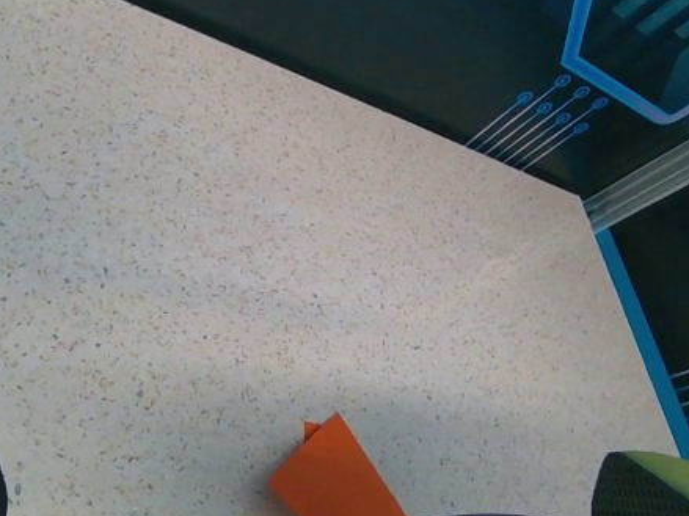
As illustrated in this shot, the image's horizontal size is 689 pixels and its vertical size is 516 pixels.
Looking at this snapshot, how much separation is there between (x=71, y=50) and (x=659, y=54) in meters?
0.614

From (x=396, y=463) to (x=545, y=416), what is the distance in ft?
0.696

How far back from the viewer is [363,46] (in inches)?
24.61

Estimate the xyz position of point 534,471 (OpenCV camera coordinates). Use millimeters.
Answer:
(168, 190, 558)

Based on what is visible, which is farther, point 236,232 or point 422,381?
point 422,381

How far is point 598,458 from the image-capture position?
630mm

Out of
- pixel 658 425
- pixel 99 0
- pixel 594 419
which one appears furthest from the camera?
pixel 658 425

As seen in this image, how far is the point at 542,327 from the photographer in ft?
2.234

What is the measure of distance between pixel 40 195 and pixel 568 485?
1.687ft

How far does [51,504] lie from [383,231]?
1.227 feet

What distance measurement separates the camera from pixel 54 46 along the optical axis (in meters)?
0.444

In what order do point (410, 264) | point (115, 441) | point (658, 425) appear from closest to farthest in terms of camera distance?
point (115, 441) < point (410, 264) < point (658, 425)

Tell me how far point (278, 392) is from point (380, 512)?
10.8 centimetres

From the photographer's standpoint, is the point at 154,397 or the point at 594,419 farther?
the point at 594,419

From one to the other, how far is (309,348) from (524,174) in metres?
0.493

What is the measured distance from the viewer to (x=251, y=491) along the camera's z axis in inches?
14.89

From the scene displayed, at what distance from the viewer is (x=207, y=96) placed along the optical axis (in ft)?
1.720

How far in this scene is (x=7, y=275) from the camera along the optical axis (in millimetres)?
343

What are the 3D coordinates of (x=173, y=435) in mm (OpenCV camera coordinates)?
(-104, 108, 363)

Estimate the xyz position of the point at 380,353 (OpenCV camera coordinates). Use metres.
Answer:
(0.029, 0.079, 0.507)

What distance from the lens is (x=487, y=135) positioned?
78.0cm

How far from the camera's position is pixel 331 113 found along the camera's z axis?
627 mm

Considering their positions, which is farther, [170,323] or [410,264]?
[410,264]
